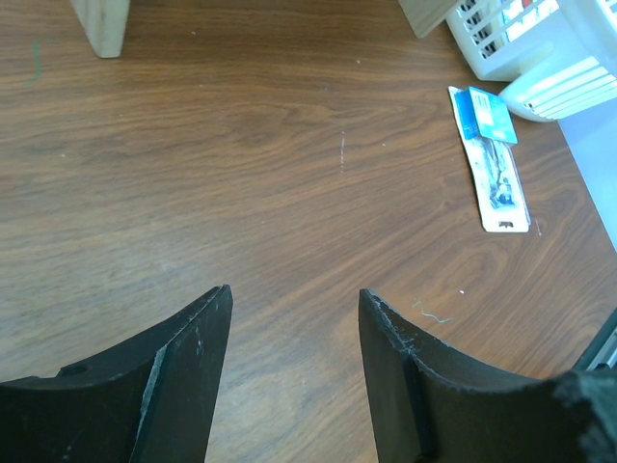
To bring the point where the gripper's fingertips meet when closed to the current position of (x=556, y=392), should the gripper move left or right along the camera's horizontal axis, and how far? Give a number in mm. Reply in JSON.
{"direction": "right", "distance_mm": 32}

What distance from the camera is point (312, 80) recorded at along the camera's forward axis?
1.187ft

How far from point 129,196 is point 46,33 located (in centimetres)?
12.0

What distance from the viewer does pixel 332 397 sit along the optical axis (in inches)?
11.17

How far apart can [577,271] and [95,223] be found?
62.2 cm

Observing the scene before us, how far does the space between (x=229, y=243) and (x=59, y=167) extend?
0.378ft

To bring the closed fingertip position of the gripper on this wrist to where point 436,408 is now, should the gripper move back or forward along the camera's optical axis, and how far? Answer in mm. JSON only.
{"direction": "back", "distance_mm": 89}

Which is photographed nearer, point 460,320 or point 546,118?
point 460,320

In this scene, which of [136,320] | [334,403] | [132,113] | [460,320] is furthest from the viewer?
[460,320]

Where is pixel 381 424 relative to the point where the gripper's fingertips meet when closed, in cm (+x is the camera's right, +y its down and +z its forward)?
(2.6, 2.8, -4.6)

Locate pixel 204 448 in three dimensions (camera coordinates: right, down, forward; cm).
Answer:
(-3.3, 6.4, 11.2)

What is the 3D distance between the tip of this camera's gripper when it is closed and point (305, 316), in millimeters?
147

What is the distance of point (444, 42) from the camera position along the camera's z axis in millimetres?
517

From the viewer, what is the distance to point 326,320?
0.981ft

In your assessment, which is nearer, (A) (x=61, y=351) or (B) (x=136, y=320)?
(A) (x=61, y=351)

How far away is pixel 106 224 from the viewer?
0.233 m

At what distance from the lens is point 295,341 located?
280 mm

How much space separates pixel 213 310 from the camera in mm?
120

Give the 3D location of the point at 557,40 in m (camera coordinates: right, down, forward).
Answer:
(0.286, -0.229, 0.437)

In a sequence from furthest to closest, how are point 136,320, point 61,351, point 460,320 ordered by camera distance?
point 460,320 > point 136,320 > point 61,351

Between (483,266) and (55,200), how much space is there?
40.9 centimetres

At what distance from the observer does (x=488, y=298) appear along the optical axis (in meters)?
0.418

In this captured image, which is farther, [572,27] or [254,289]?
[572,27]

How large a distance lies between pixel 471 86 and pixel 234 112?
376mm

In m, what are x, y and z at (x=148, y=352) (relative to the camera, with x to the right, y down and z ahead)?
(-0.037, 0.026, 0.083)

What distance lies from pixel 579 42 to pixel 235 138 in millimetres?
416

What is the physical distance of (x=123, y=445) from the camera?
2.48 inches
